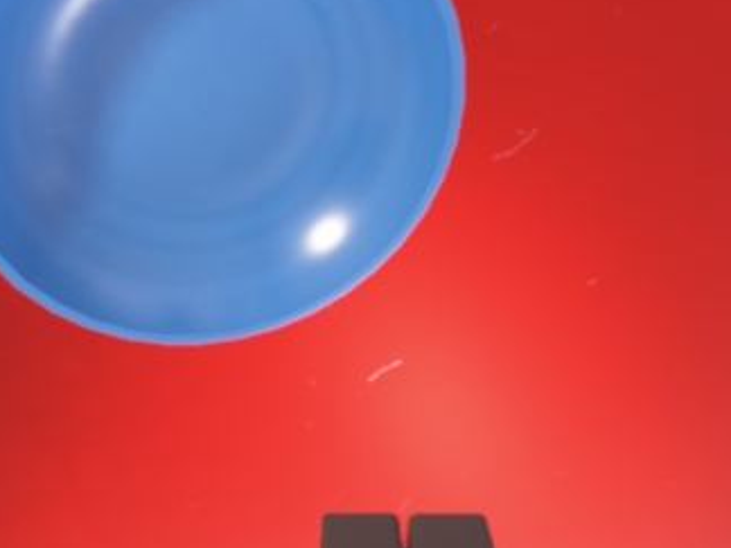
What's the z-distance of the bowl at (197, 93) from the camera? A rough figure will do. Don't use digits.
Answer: Twenty-three centimetres.
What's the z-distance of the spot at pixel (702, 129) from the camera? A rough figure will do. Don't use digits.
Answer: Thirty centimetres.
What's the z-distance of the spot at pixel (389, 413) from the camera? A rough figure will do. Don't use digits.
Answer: Thirty-four centimetres.
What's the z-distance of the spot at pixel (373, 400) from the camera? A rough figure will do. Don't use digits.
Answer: Thirty-three centimetres.
